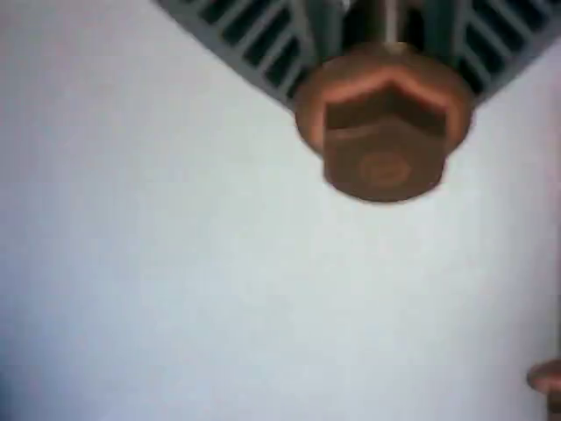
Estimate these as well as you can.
Find the depth of the spot at pixel x=6, y=17.

16.9cm

